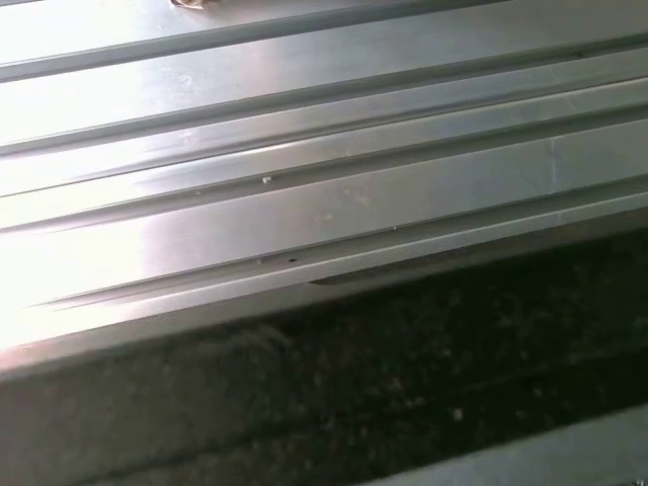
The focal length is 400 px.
**Estimate the camera's range to the point at [117, 124].
(A) 13 centimetres
(B) 31 centimetres
(C) 20 centimetres**
C

**Where along the depth axis is the grooved table at [305, 203], counting from the camera?
(A) 34 centimetres
(B) 88 centimetres
(C) 54 centimetres
(D) 21 centimetres**
D

**Guess how far the point at [259, 229] is from the lens.
(A) 59 centimetres
(B) 20 centimetres
(C) 35 centimetres**
B

**Under 9.7 centimetres from the camera, the point at [135, 298]?
(A) No
(B) Yes**
A

